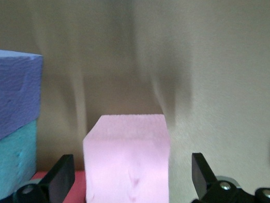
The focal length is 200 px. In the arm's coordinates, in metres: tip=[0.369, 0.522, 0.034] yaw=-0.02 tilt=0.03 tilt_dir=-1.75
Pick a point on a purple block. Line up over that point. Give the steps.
Purple block: pixel (8, 93)
Where the gripper would land: (133, 155)
Gap right in the picture ≈ -0.088 m
Gap up in the picture ≈ 0.056 m
Picture right, in the arm's axes = (cos(yaw), sin(yaw)) = (cos(-0.02), sin(-0.02)) = (1.000, -0.020)
Picture up, in the arm's axes = (-sin(yaw), cos(yaw)) = (0.020, 1.000)
Move = gap right × picture right + gap up × picture up = -0.088 × (1.000, -0.020) + 0.056 × (0.020, 1.000) = (-0.087, 0.058) m
Target = tip + move = (0.369, 0.522) + (-0.087, 0.058) = (0.282, 0.580) m
Length of the move = √((-0.087)² + 0.058²) = 0.105 m
Already lined up (within 0.02 m)? 0.105 ≥ 0.02, so no
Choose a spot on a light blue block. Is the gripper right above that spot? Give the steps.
Light blue block: pixel (8, 165)
Where the gripper would land: (133, 155)
Gap right in the picture ≈ -0.096 m
Gap up in the picture ≈ -0.001 m
Picture right, in the arm's axes = (cos(yaw), sin(yaw)) = (cos(-0.02), sin(-0.02)) = (1.000, -0.020)
Picture up, in the arm's axes = (-sin(yaw), cos(yaw)) = (0.020, 1.000)
Move = gap right × picture right + gap up × picture up = -0.096 × (1.000, -0.020) + (-0.001) × (0.020, 1.000) = (-0.096, 0.001) m
Target = tip + move = (0.369, 0.522) + (-0.096, 0.001) = (0.273, 0.523) m
Length of the move = √((-0.096)² + 0.001²) = 0.096 m
Lined up (within 0.02 m)? 0.096 ≥ 0.02, so no
